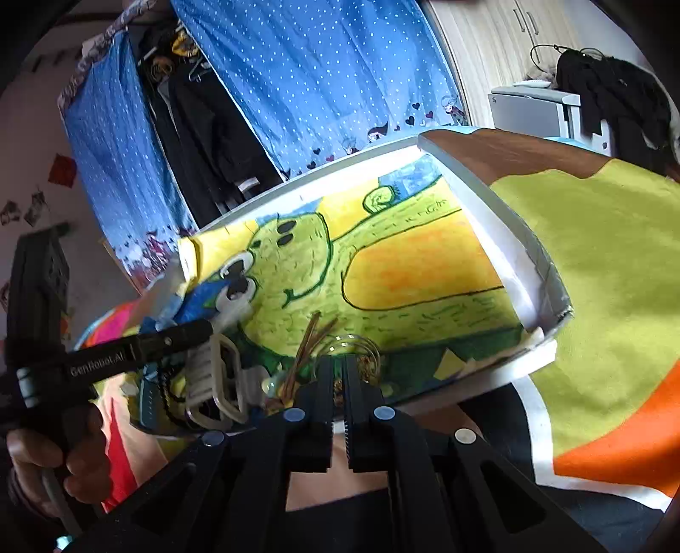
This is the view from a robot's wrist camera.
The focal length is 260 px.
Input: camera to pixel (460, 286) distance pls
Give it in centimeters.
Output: It's 15.9 centimetres away.
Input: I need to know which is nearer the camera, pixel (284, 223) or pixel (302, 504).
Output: Closer: pixel (302, 504)
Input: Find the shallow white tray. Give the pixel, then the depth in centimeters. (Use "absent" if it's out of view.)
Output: (502, 251), 15.1 centimetres
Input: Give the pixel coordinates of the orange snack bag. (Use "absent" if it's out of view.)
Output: absent
